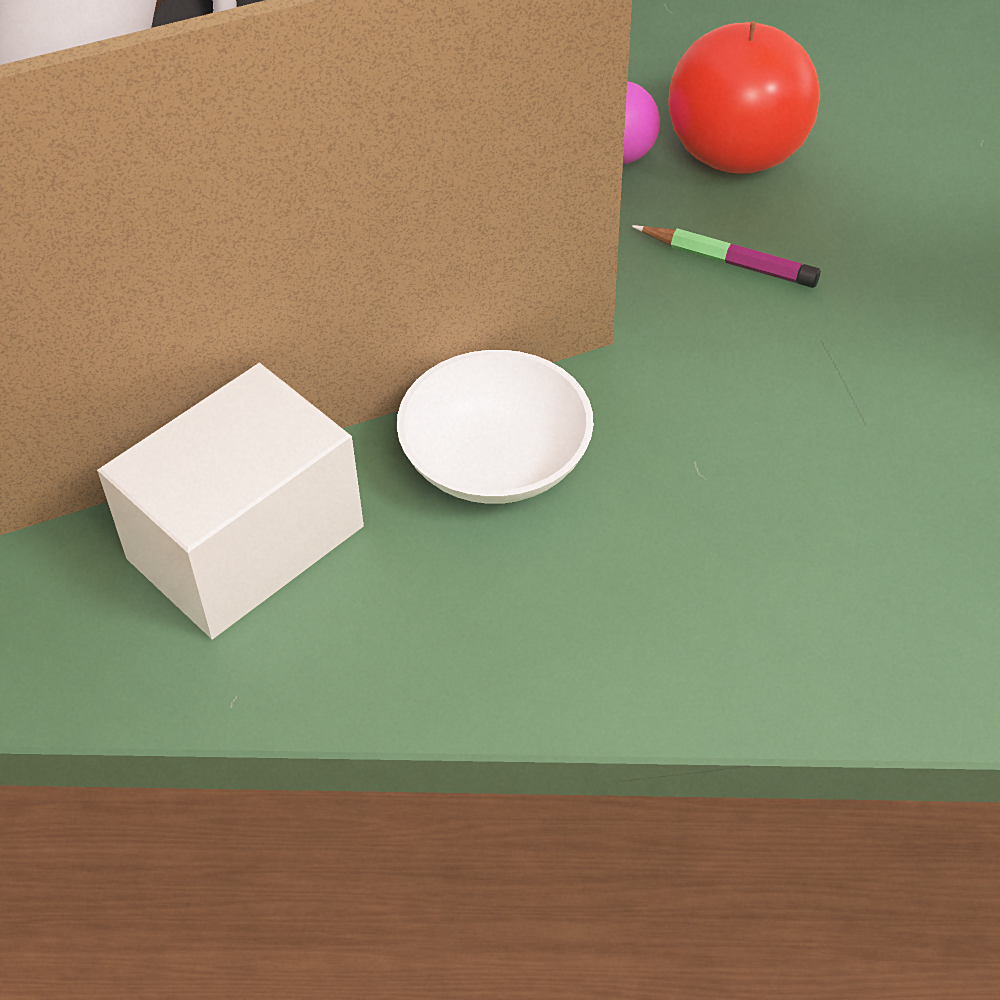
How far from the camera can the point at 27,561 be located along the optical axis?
0.678m

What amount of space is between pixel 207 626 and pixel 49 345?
128 millimetres

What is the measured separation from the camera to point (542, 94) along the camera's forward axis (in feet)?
2.052

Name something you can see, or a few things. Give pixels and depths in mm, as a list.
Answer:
- bowl (495, 425): 717 mm
- pencil (736, 255): 780 mm

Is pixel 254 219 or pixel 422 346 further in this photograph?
pixel 422 346

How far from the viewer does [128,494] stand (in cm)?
62.1

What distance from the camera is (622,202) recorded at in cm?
81.9

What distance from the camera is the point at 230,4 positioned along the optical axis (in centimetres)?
66.5

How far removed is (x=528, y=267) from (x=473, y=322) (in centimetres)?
3.5

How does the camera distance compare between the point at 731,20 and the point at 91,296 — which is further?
the point at 731,20

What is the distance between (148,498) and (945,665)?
0.325 metres

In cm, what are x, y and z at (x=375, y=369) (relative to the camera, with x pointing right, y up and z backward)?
(-5.5, 5.8, -70.3)

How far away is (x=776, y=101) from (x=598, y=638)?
0.987 feet

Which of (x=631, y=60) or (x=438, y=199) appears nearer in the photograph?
(x=438, y=199)

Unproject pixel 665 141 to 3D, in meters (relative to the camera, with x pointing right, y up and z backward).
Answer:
(0.089, 0.192, -0.850)

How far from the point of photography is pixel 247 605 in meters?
0.654

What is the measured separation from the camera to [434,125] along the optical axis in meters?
0.616

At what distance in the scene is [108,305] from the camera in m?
0.618
